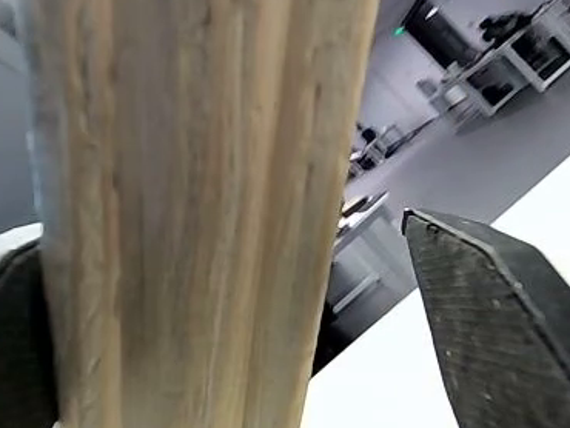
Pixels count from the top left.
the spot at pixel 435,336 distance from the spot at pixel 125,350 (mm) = 57
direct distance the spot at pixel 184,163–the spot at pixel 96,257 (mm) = 19
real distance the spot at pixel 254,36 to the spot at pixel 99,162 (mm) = 28
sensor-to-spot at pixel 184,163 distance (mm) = 66
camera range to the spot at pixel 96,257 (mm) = 67
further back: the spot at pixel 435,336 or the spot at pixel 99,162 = spot at pixel 435,336
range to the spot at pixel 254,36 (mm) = 66
